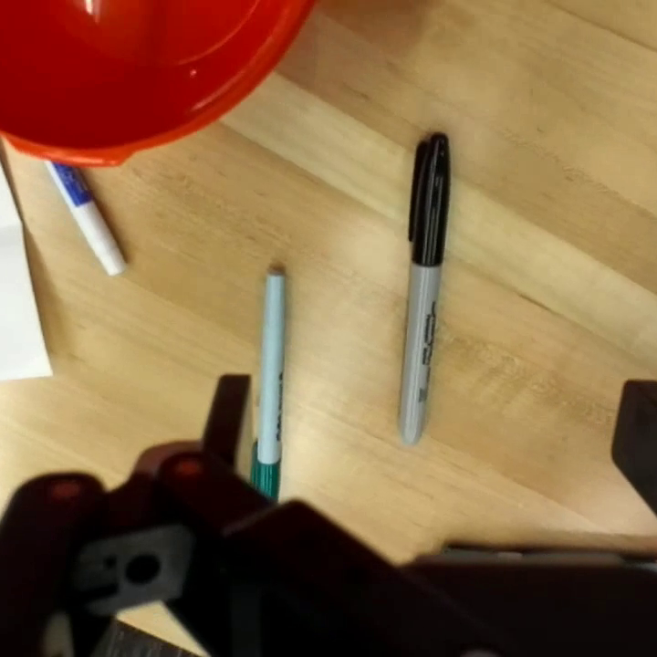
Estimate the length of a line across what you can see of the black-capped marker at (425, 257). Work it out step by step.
Actual size: about 13.5 cm
Edges: (413, 444), (434, 132)
Size in the image = sqrt((434 - 413)^2 + (444 - 132)^2) = 313 px
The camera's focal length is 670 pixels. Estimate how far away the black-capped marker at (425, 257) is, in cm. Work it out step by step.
Distance from the camera = focal length * actual size / size in the image = 670 * 13.5 / 313 = 28.9 cm
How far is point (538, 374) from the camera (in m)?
0.30
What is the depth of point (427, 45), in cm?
24.6
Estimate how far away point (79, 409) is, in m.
0.31
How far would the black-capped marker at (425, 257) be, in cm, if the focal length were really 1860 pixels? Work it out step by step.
Distance from the camera = focal length * actual size / size in the image = 1860 * 13.5 / 313 = 80.2 cm
